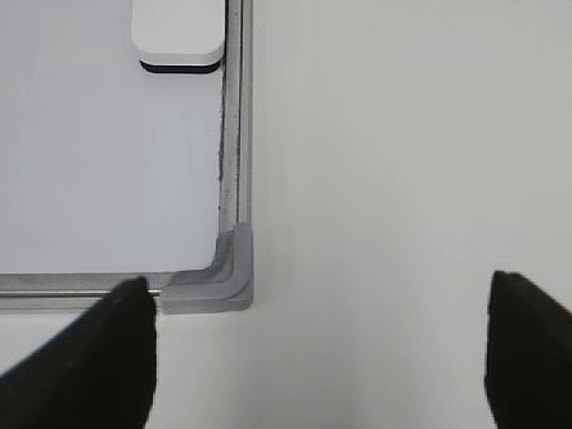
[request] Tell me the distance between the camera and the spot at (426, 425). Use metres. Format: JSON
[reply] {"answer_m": 0.307}
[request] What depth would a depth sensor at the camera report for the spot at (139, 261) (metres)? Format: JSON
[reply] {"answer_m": 0.347}
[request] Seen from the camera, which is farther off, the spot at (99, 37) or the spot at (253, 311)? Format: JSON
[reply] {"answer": "spot at (99, 37)"}
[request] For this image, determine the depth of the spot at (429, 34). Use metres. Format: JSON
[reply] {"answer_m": 0.470}
